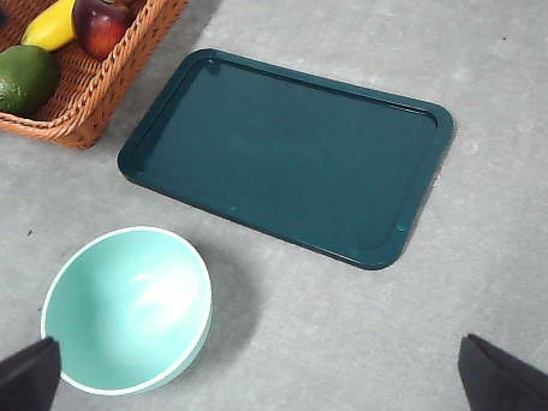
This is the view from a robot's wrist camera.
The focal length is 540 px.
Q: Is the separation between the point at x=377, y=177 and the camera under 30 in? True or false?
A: True
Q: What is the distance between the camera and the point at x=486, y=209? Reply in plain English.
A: Approximately 16.7 in.
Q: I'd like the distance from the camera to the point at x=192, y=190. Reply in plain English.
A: 18.5 in.
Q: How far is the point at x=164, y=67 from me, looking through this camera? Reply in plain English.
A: The depth is 21.9 in.
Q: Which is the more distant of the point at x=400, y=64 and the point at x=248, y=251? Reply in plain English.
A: My answer is the point at x=400, y=64.
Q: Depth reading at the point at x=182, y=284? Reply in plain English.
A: It's roughly 16.9 in from the lens.
